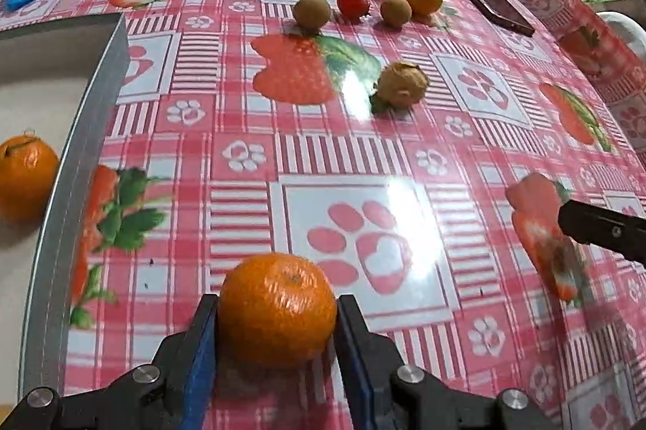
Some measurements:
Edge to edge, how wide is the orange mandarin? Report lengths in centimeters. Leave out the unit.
3.5
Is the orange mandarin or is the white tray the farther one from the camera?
white tray
